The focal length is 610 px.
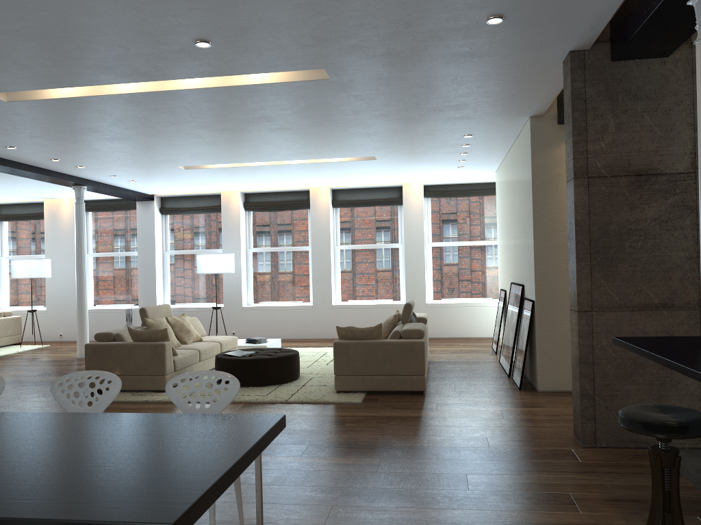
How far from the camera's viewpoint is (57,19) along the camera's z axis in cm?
379

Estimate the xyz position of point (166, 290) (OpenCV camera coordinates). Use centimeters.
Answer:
(-389, 59, 1283)

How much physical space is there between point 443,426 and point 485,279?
697 centimetres

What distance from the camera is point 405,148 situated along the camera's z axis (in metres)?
8.23

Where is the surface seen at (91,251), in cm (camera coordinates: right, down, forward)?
(-560, -24, 1313)

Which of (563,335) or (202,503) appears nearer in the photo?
(202,503)

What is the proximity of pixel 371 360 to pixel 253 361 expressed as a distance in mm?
1467

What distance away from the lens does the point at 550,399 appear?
6193 millimetres

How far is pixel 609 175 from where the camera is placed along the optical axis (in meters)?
4.54

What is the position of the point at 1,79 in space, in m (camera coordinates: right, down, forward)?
(-2.83, -1.48, 4.92)

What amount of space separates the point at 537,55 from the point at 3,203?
12361 millimetres

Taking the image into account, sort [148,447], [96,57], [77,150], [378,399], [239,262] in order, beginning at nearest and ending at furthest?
[148,447] < [96,57] < [378,399] < [77,150] < [239,262]

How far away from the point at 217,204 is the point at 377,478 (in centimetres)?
948

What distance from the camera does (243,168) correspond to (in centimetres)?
948

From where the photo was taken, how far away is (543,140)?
6596mm

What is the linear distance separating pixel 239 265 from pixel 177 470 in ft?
34.1

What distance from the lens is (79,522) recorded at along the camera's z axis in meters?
1.64

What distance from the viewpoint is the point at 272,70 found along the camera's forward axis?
4856 millimetres

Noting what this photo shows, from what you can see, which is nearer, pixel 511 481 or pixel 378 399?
pixel 511 481

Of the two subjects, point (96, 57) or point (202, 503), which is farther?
point (96, 57)

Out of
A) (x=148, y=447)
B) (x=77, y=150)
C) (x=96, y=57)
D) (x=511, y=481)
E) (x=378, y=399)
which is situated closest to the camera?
(x=148, y=447)

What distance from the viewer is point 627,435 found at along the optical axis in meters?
4.52

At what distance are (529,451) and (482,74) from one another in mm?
3057
